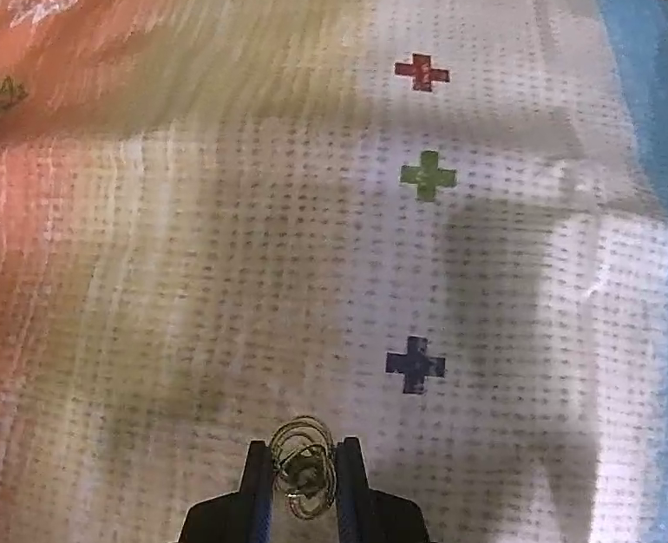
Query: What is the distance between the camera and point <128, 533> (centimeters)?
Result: around 12.8 cm
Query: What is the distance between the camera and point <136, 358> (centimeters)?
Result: around 14.8 cm
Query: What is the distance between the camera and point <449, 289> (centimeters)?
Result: around 15.0 cm
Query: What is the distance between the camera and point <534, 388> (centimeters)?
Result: around 13.7 cm
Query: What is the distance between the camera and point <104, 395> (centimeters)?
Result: around 14.4 cm
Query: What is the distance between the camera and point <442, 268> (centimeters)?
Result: around 15.3 cm
